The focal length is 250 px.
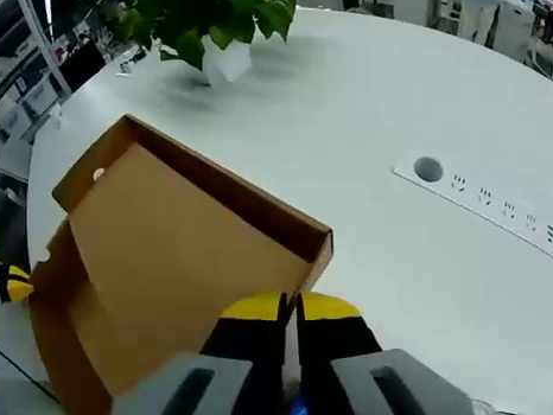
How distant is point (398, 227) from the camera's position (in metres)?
0.250

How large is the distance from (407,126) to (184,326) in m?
0.367

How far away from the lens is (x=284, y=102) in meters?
0.404

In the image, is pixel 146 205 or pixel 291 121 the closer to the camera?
pixel 146 205

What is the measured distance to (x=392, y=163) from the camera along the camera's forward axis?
294mm

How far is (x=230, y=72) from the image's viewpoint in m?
0.478

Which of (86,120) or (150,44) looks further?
(86,120)

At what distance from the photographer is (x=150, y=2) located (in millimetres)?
271

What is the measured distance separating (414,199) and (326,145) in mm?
141

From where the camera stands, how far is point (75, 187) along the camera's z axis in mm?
243

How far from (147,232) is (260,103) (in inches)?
12.30

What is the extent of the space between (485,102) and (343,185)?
0.344 m

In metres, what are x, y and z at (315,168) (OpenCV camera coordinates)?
(0.049, -0.049, 0.316)

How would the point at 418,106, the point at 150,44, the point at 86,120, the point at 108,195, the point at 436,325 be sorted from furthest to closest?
the point at 86,120 > the point at 150,44 > the point at 418,106 > the point at 108,195 > the point at 436,325

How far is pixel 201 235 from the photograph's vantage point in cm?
18.8

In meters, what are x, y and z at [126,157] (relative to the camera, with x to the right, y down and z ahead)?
(-0.186, -0.057, 0.265)

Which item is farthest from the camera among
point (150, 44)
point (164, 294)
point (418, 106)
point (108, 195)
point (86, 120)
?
point (86, 120)

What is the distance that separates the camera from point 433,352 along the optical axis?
174 millimetres

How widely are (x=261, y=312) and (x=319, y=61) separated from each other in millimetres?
523

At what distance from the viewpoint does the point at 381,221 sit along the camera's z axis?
259 mm

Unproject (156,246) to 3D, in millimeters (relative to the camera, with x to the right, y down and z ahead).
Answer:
(-100, 34, 190)

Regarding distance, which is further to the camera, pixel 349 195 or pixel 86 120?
pixel 86 120

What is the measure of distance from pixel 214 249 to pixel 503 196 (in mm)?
345
